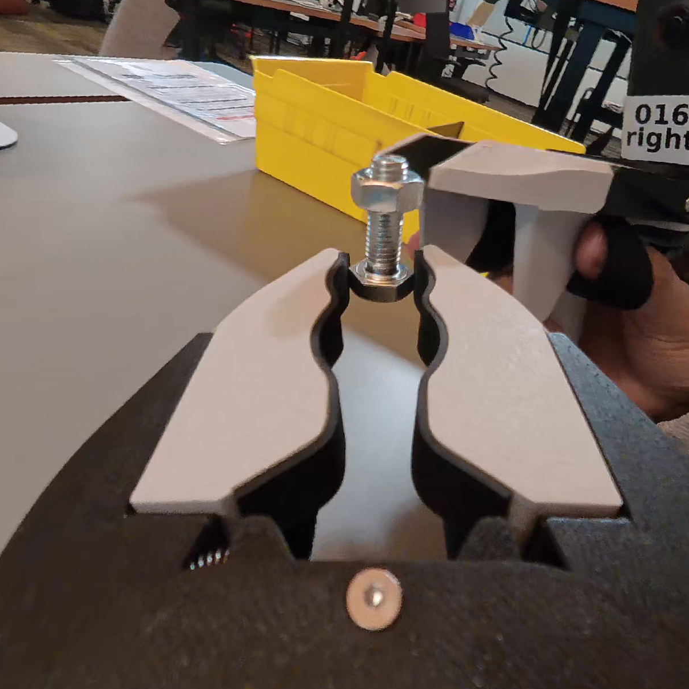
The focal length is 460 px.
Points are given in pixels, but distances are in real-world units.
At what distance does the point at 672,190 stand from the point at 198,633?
6.67 inches

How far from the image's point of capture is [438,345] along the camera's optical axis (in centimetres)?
9.1

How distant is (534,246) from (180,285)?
0.222 m

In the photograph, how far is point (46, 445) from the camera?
200 millimetres

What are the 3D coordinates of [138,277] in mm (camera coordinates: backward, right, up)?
(-289, -124, 44)

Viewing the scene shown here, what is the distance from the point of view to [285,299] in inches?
4.11

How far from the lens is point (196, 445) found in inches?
3.00

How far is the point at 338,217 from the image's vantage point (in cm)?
41.3

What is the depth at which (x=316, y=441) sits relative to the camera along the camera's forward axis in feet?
0.246

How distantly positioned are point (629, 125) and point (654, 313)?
0.097 m

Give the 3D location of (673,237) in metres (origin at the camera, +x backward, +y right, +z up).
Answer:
(-0.180, 0.140, 0.047)

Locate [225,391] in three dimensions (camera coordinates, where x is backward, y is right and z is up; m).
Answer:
(-0.084, -0.020, -0.007)

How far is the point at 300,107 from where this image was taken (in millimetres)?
380

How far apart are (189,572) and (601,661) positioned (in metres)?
0.044

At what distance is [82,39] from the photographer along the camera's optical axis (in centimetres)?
339.8

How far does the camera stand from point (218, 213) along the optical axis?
37.1 cm
